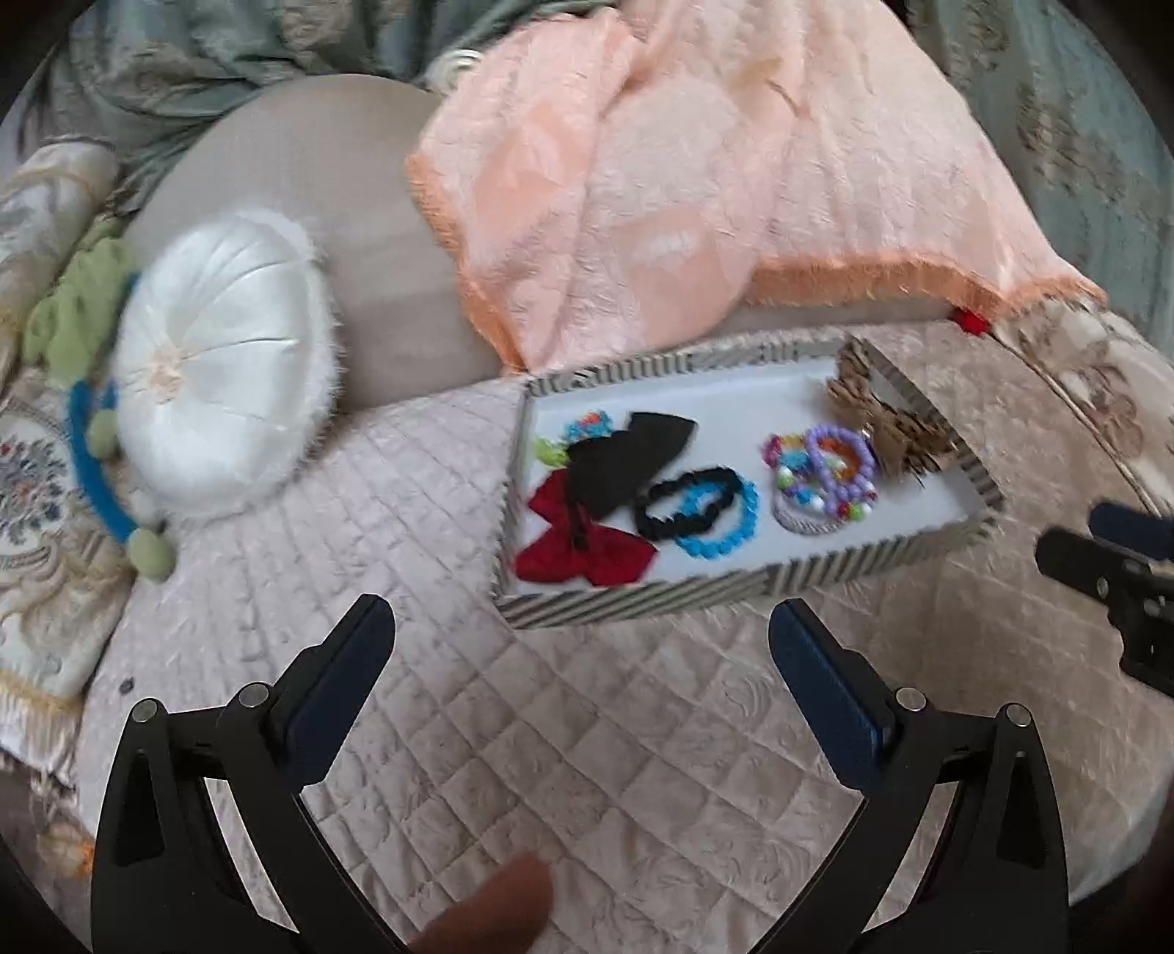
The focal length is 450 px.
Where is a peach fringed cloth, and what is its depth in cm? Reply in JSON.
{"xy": [637, 170], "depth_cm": 37.8}
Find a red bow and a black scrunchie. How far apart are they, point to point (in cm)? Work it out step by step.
Red bow: pixel (577, 548), depth ≈ 27.0 cm
Black scrunchie: pixel (679, 525), depth ≈ 27.0 cm
Offset across the image ≈ 6.3 cm
Depth offset = 27.0 − 27.0 = 0.0 cm
Total distance = √(offset across the image² + depth offset²) = √(6.3² + 0.0²) = 6.3 cm
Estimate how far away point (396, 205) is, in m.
0.412
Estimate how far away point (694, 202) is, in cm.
37.8
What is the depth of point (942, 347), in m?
0.388
